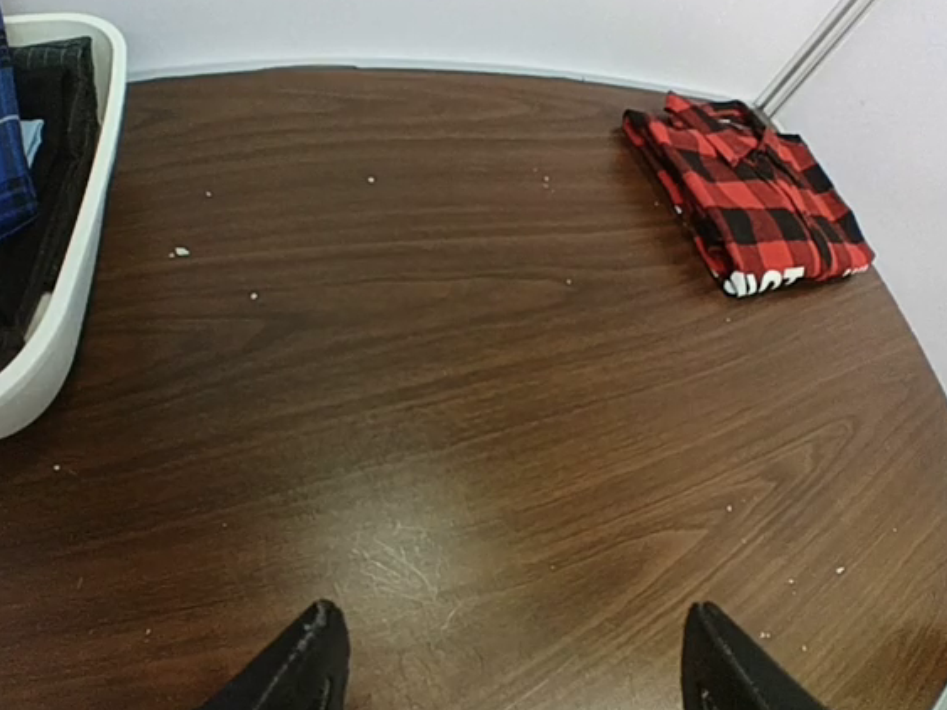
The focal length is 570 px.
Prompt: If the white bin at 26,387 is moved to line up with the still gripper, must that move be to the right? Return JSON.
Response: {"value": true}

Prompt: Would the light blue cloth at 32,132 be to the left of the fingers in this picture? Return JSON.
Response: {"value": true}

Prompt: With respect to the black garment at 54,71, does the white bin at 26,387 appear down or up in the frame? Return JSON.
Response: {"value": "down"}

